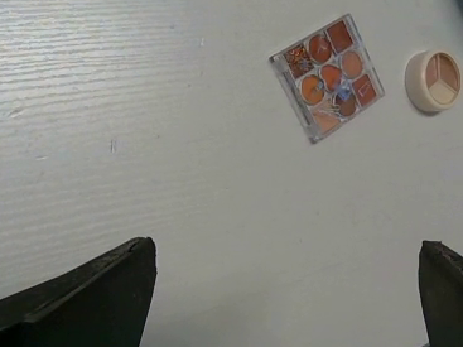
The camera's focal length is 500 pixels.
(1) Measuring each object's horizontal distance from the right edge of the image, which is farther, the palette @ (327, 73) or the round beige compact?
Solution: the palette
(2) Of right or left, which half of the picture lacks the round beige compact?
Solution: left
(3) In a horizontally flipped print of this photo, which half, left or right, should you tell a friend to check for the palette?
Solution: left
